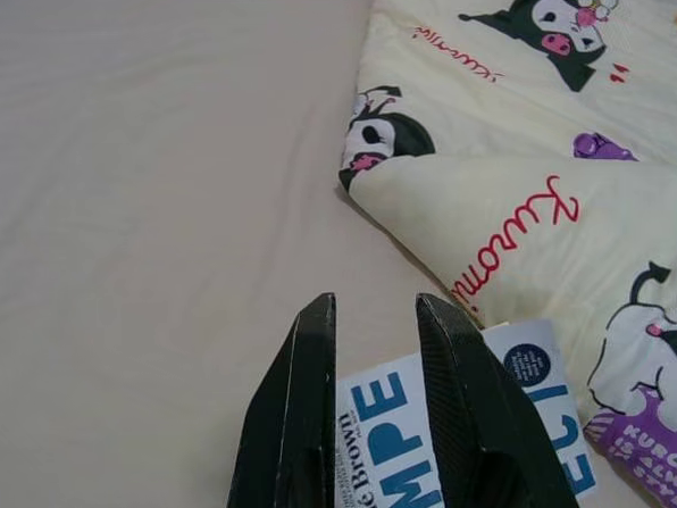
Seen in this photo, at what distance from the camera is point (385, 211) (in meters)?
0.462

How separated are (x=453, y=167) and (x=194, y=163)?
0.283 m

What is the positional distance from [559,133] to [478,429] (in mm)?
563

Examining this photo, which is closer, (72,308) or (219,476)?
(219,476)

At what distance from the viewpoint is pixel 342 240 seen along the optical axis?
46.9 centimetres

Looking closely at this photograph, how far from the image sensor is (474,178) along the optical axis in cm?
42.1

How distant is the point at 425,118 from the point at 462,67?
0.460ft

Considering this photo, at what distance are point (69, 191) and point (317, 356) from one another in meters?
0.485

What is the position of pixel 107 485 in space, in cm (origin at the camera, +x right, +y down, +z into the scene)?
(-16.8, 16.8, 33.2)

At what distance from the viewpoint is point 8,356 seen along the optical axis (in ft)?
1.228

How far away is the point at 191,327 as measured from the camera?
403 millimetres

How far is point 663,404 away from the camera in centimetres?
33.1

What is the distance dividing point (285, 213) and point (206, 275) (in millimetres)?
107

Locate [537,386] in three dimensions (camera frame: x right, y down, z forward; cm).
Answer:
(15.5, 10.3, 35.5)

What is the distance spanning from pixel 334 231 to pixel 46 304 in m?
0.273

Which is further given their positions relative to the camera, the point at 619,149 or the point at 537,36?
the point at 537,36

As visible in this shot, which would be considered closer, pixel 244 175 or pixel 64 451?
pixel 64 451

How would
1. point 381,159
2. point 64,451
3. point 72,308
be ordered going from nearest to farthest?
point 64,451 < point 72,308 < point 381,159

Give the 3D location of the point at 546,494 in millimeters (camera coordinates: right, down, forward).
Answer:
(28, 32, 61)

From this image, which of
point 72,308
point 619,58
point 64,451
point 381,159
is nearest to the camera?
point 64,451

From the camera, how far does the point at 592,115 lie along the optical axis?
57.8cm

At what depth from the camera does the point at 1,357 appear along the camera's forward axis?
0.373m

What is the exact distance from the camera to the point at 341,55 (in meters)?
0.669
